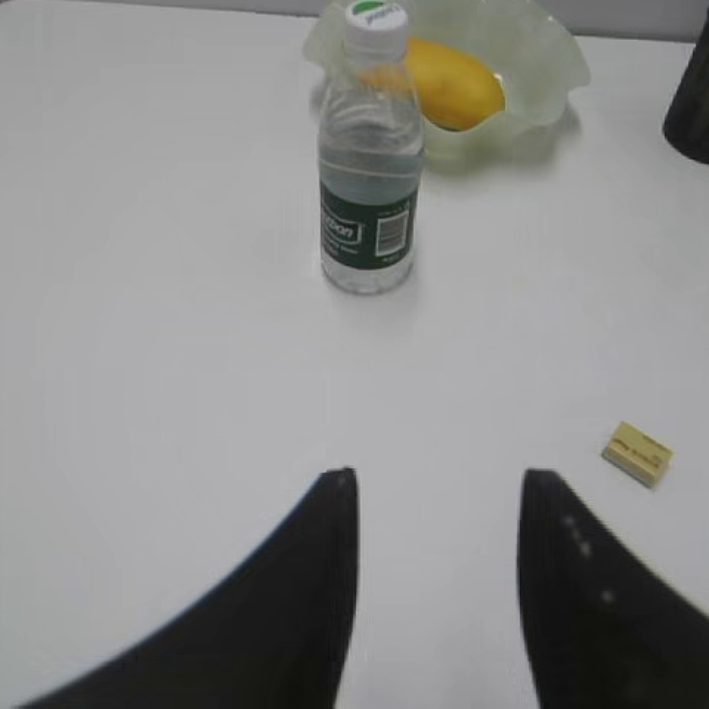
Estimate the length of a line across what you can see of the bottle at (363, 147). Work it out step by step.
Physical size: about 5.6 cm
Opposite edges: (318, 147), (423, 147)
Apparent size = 423 - 318 = 105 px
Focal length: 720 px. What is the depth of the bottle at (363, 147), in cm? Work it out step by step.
Distance = focal length * physical size / apparent size = 720 * 5.6 / 105 = 38.4 cm
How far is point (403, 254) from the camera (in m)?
0.44
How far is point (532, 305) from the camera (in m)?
0.47
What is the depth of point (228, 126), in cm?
56.1
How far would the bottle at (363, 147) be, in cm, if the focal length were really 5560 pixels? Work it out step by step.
Distance = focal length * physical size / apparent size = 5560 * 5.6 / 105 = 296.5 cm
